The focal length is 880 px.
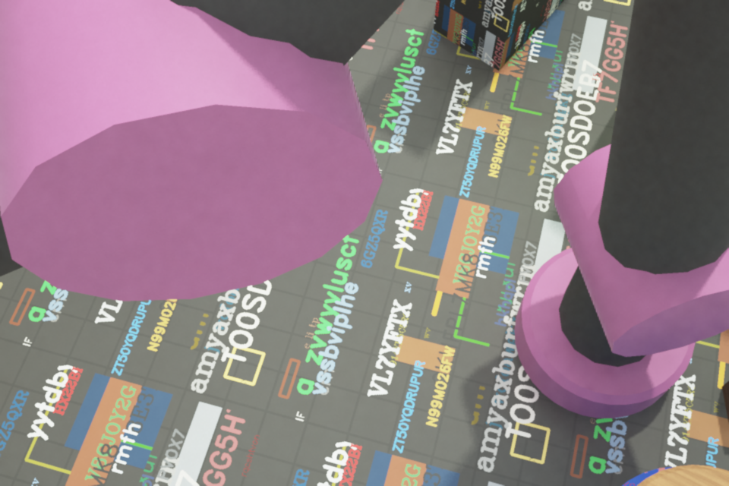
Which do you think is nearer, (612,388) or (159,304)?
(612,388)

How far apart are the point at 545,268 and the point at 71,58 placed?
383 millimetres

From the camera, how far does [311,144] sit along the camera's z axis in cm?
15.8

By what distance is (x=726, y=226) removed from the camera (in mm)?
326

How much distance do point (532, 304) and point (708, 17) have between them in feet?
0.929

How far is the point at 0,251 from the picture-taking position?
0.628 feet

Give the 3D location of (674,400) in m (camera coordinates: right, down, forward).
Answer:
(0.175, 0.089, 0.498)

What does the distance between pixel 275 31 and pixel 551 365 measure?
354mm

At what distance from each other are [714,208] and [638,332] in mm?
89

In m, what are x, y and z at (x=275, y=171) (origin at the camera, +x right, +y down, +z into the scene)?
(-0.016, -0.013, 0.163)

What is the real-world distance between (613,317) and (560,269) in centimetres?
11.8

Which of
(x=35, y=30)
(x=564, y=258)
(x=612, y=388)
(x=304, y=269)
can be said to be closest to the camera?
(x=35, y=30)

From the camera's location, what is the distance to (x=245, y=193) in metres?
0.167

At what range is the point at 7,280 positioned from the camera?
53.4 centimetres

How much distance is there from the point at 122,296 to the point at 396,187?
0.378 metres

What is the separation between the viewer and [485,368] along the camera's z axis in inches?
19.98

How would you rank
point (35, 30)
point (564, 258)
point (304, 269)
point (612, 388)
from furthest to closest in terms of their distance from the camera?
point (304, 269) → point (564, 258) → point (612, 388) → point (35, 30)

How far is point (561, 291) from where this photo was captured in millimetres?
490

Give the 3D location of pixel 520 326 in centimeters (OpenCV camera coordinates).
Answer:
(8.7, 4.6, 49.2)

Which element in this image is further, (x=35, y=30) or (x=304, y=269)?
(x=304, y=269)

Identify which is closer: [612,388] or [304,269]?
[612,388]

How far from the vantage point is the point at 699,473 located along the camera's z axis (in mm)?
335

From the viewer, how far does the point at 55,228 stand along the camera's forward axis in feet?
0.531
